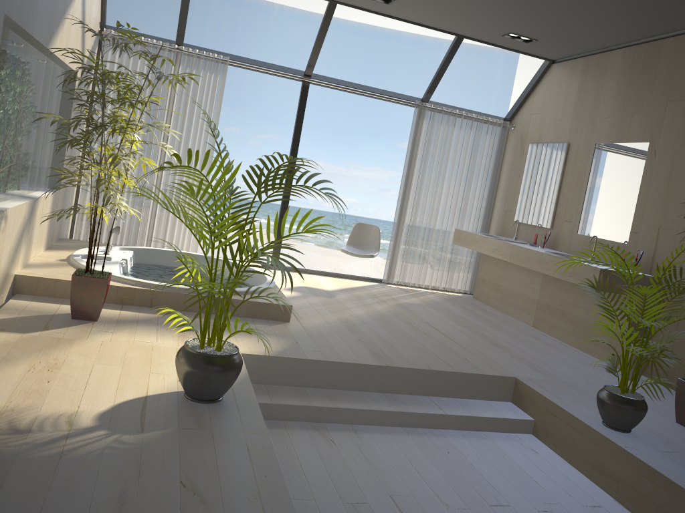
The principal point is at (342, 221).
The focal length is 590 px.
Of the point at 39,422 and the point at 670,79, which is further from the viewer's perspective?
the point at 670,79

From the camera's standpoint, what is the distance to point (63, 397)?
7.97 ft

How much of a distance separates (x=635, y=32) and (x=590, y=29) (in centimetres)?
36

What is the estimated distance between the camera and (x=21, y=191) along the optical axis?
379cm

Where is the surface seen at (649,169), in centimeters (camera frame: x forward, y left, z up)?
(487, -253, 42)

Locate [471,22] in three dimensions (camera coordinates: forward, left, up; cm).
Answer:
(555, -121, 186)

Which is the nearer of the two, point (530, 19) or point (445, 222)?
point (530, 19)

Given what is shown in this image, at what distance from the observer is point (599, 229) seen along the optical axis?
533cm

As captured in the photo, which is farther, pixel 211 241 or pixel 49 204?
pixel 49 204

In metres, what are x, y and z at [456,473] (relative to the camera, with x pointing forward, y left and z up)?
(2.97, -0.57, -1.27)

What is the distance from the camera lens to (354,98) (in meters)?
16.7

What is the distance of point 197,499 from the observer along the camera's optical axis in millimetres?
1879

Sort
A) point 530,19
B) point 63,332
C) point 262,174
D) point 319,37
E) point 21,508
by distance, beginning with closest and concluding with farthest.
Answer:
point 21,508 → point 262,174 → point 63,332 → point 530,19 → point 319,37

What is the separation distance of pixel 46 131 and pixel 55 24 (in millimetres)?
821

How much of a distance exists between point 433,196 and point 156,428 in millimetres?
4926

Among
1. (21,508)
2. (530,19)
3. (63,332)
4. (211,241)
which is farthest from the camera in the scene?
(530,19)

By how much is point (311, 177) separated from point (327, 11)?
3.48 m

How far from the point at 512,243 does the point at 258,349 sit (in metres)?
3.12

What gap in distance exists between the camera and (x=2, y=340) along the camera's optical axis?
2933 mm

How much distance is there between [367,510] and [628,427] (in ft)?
5.24

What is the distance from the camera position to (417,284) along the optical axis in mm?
6825

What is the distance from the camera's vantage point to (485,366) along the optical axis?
13.3ft

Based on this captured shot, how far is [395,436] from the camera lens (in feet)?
10.8
